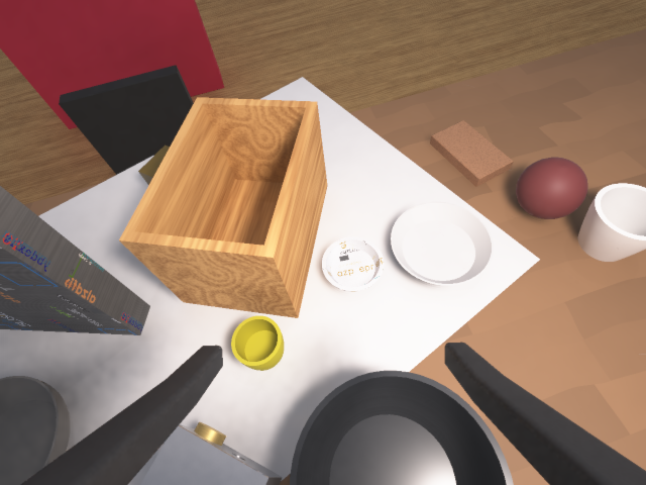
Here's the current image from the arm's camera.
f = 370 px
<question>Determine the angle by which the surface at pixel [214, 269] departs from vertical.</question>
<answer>0 deg</answer>
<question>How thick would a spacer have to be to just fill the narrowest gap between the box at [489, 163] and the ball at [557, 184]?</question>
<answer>26 millimeters</answer>
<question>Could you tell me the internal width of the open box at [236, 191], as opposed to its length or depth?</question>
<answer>95 millimeters</answer>
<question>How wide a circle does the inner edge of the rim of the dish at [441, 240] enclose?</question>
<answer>86 millimeters</answer>
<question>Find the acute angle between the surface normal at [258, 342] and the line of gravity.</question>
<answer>0 deg</answer>
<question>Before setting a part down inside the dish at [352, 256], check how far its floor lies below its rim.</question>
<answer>10 millimeters</answer>
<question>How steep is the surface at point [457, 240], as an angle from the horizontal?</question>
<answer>0 deg</answer>
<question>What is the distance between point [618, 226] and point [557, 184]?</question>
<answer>80 millimeters</answer>
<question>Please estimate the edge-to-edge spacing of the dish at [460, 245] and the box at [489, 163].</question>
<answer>47 millimeters</answer>
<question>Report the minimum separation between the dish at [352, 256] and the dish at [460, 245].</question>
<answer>11 millimeters</answer>
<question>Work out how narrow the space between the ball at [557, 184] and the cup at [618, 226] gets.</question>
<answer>7 millimeters</answer>
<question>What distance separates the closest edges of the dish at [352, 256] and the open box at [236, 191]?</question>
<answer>13 millimeters</answer>
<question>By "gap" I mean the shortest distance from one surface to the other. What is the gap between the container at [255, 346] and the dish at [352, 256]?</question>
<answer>60 millimeters</answer>
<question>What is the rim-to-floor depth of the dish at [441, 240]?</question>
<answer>14 millimeters</answer>
